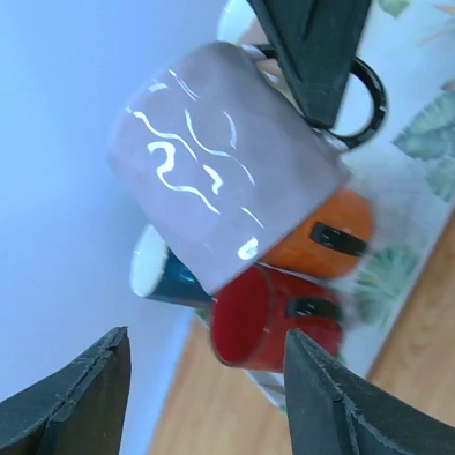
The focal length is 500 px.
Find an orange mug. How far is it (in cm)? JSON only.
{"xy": [322, 248], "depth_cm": 39.6}
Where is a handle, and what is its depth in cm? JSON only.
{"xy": [363, 72], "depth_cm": 22.4}
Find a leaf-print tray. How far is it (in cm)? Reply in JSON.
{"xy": [448, 51], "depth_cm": 40.4}
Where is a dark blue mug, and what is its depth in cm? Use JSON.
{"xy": [163, 280], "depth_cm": 50.0}
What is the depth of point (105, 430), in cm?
10.8
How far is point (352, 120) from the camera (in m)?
0.48
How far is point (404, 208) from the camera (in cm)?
40.3
